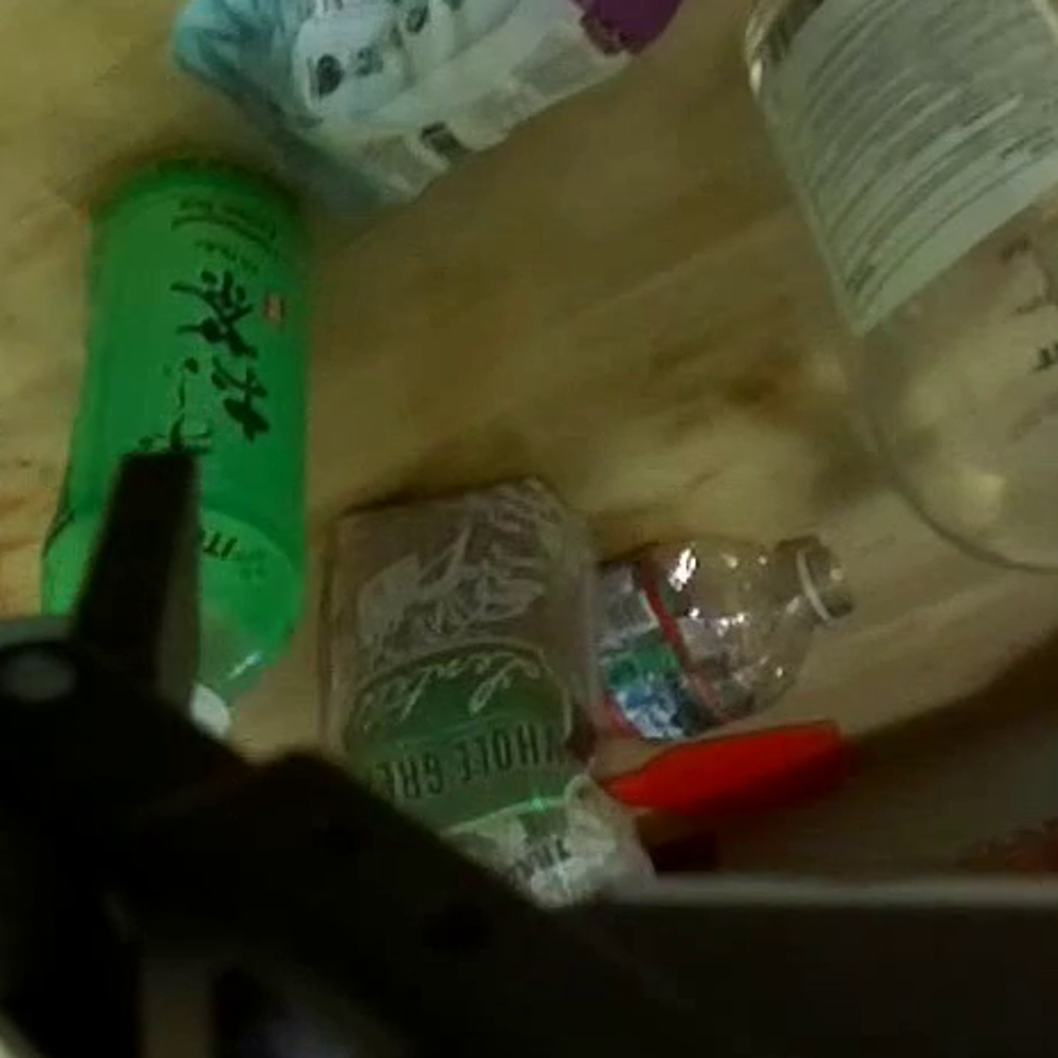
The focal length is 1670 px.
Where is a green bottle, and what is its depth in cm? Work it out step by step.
Position in the image: (194, 229)
Edge pixels: (76, 420), (303, 454)
Apparent span = sqrt((303 - 76)**2 + (454 - 420)**2) = 230 px
Physical span ~ 5.9 cm
Distance from the camera = focal length * physical span / apparent span = 1670 * 5.9 / 230 = 42.8 cm
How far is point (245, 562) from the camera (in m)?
0.39
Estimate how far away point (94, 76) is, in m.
0.49
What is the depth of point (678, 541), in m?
0.62
